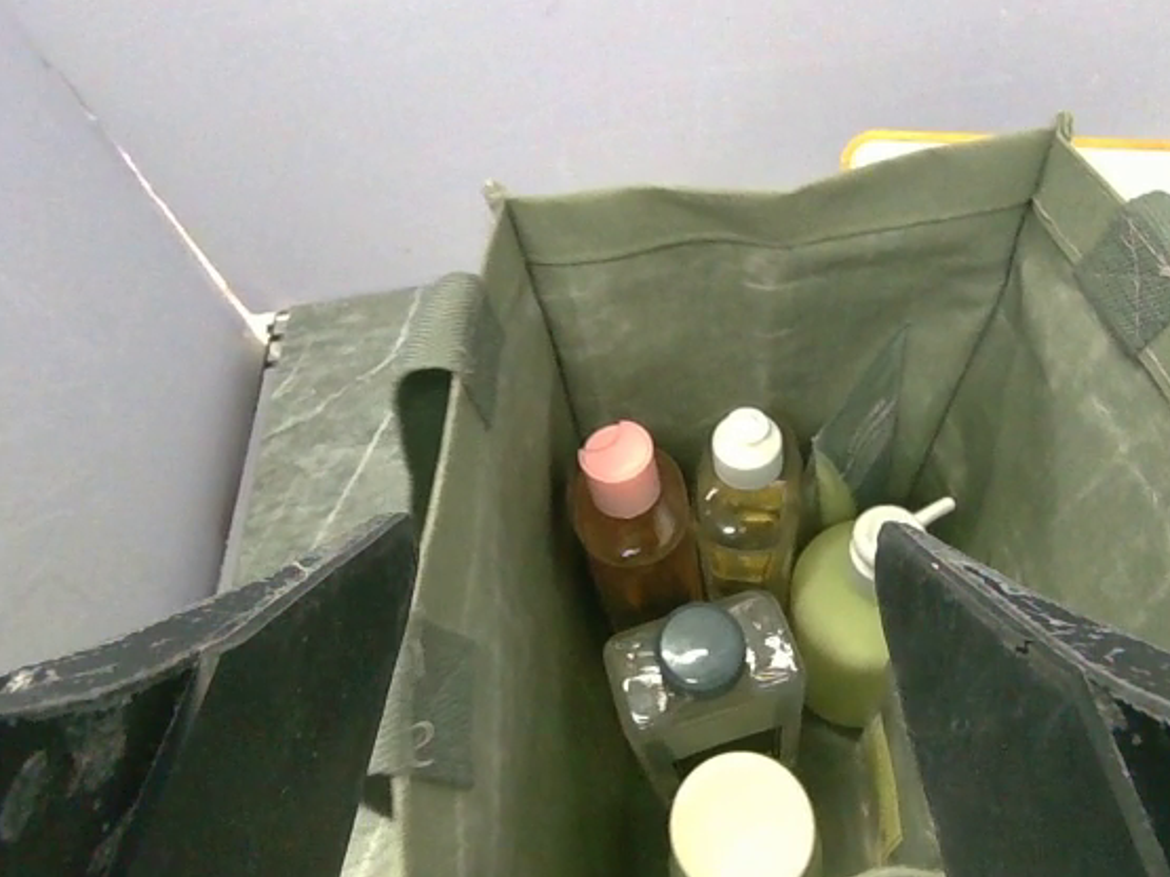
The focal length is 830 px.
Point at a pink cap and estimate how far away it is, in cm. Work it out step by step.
Location: (620, 469)
Endpoints: (605, 426), (639, 515)
Span in pixels = √((639 − 605)² + (515 − 426)²) = 95 px
Actual span ≈ 4.0 cm
Distance from the camera = focal length × actual span ÷ span in pixels = 830 × 4.0 ÷ 95 = 34.9 cm
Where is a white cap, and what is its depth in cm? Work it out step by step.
Location: (749, 445)
Endpoints: (747, 407), (747, 488)
Span in pixels = 488 − 407 = 81 px
Actual span ≈ 3.6 cm
Distance from the camera = focal length × actual span ÷ span in pixels = 830 × 3.6 ÷ 81 = 36.9 cm
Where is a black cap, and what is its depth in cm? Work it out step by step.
Location: (700, 686)
Endpoints: (702, 603), (702, 696)
Span in pixels = 696 − 603 = 93 px
Actual span ≈ 3.5 cm
Distance from the camera = focal length × actual span ÷ span in pixels = 830 × 3.5 ÷ 93 = 31.2 cm
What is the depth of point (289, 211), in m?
0.63
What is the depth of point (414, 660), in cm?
19.2
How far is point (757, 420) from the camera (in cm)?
35.7
